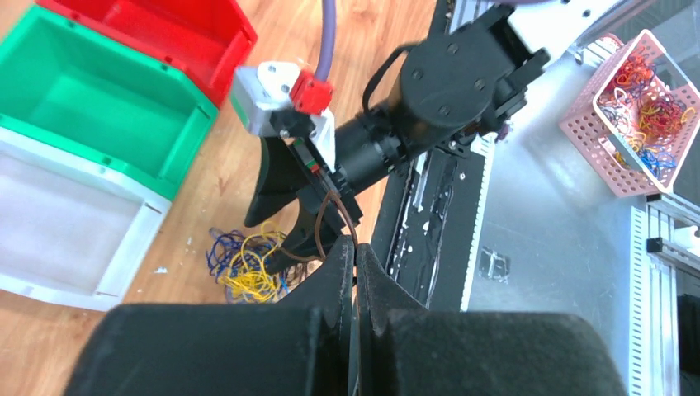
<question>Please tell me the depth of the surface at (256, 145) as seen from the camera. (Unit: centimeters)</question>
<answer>45.9cm, roughly.</answer>
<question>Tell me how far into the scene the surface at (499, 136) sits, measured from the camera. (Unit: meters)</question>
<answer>Around 0.607m.</answer>
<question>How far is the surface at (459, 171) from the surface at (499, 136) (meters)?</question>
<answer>Estimated: 0.114m.</answer>
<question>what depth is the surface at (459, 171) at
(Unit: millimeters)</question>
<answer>Approximately 561mm.</answer>
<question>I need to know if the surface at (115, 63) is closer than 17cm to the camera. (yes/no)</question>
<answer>no</answer>
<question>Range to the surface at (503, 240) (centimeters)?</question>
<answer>Around 56.0cm.</answer>
